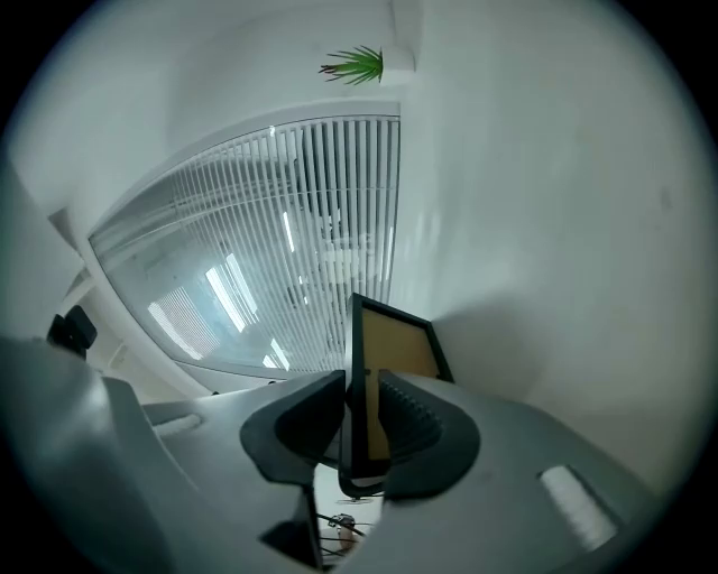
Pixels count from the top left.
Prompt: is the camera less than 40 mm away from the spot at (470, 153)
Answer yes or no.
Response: no

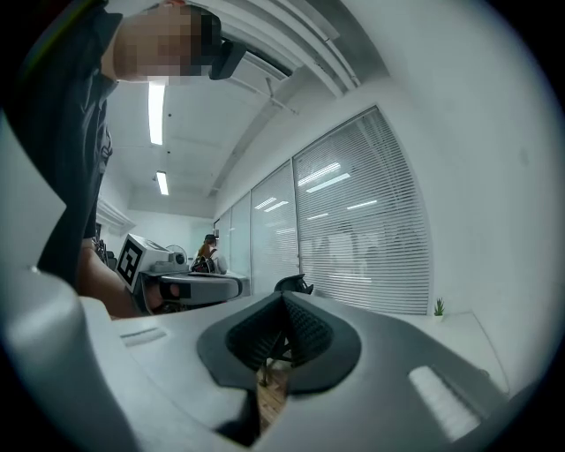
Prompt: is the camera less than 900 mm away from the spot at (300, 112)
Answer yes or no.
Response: no

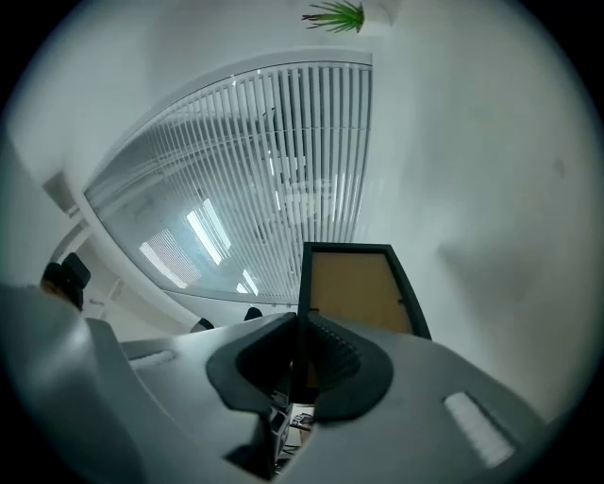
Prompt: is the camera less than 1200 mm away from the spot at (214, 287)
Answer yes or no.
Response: yes

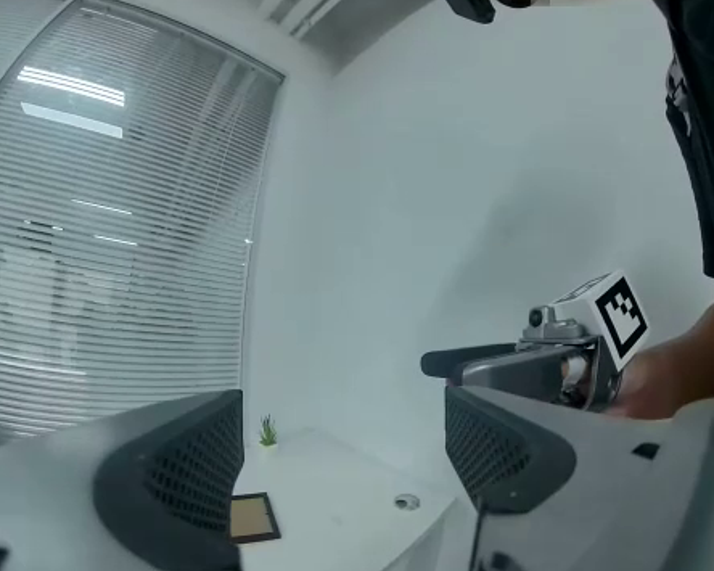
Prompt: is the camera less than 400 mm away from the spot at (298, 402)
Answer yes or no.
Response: no

